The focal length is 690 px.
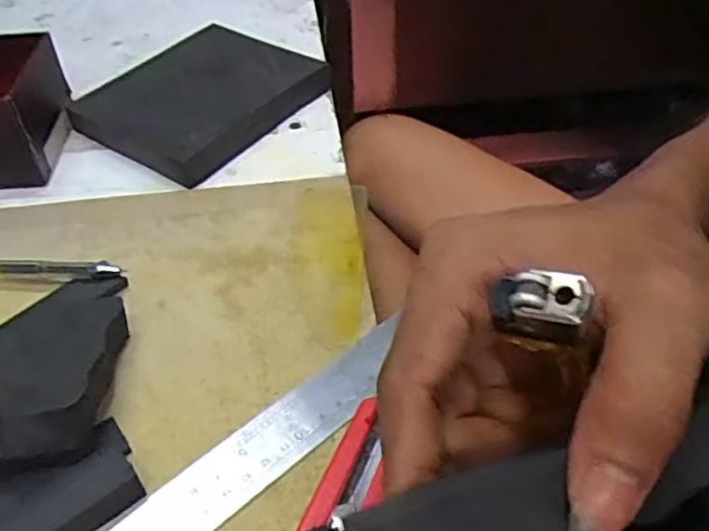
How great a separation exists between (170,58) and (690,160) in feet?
1.270

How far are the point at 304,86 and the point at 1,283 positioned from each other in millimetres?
232

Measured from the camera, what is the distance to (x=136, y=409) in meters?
0.307

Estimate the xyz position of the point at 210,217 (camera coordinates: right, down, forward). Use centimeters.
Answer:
(-8.5, -2.8, 40.6)

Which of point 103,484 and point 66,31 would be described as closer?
point 103,484

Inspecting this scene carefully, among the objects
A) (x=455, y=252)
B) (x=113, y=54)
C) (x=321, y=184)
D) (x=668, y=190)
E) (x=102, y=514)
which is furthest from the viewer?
(x=113, y=54)

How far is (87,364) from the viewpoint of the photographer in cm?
28.5

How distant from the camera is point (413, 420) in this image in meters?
0.173

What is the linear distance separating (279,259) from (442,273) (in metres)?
0.202

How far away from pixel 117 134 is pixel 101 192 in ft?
0.177

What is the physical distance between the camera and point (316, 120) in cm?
48.4

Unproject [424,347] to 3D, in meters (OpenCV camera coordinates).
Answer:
(0.018, 0.021, 0.176)

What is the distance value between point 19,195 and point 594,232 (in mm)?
375

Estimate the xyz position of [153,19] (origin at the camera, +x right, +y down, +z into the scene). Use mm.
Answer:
(-185, -226, 635)

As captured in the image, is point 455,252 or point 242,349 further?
point 242,349

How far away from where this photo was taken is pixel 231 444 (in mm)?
295

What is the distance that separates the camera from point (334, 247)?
381mm

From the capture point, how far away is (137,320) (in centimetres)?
34.9

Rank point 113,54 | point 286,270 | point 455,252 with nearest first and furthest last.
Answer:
point 455,252
point 286,270
point 113,54

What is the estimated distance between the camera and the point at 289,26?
595 mm

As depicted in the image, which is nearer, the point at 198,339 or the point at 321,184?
the point at 198,339

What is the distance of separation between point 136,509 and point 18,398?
2.51 inches

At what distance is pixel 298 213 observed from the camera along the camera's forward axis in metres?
0.405
